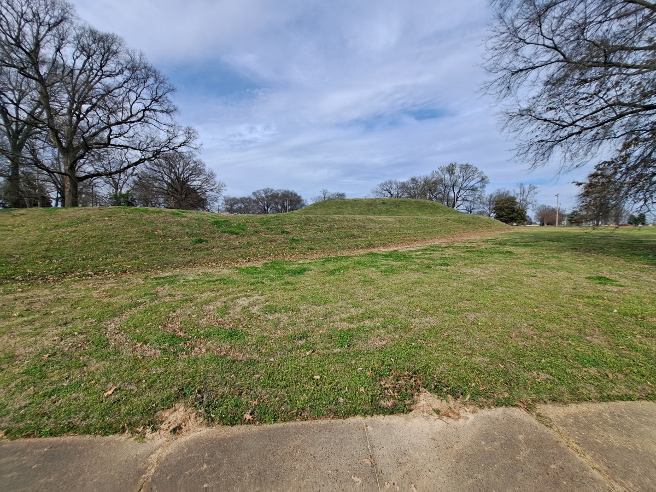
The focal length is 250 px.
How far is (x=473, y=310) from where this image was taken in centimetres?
501

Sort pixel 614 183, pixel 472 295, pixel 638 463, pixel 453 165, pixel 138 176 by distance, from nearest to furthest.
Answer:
pixel 638 463
pixel 472 295
pixel 614 183
pixel 138 176
pixel 453 165

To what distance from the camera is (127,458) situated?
6.73 ft

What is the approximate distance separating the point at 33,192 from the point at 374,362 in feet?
121

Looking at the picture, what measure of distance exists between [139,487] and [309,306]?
374cm

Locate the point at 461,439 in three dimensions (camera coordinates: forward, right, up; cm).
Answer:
(219, 116, -168)

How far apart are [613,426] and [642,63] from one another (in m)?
13.3

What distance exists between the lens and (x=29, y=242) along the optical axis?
31.6 ft

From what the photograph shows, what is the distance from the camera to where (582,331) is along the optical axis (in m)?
4.09

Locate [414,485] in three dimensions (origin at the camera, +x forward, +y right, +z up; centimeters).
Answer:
(182, 63, -173)

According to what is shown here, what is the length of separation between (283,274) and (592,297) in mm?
7913

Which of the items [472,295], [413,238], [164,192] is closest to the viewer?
[472,295]

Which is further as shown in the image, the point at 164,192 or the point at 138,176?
the point at 164,192

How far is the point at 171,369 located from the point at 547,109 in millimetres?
16027

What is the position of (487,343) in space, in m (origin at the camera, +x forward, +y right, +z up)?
(3.74, 2.37, -1.45)

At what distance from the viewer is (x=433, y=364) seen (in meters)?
3.25

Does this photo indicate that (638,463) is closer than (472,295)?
Yes

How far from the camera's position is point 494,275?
25.5 ft

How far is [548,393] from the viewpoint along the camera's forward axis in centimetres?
271

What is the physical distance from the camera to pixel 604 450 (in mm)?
2043

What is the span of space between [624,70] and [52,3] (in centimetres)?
3387

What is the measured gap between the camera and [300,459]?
2021 mm

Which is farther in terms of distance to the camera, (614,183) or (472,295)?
(614,183)
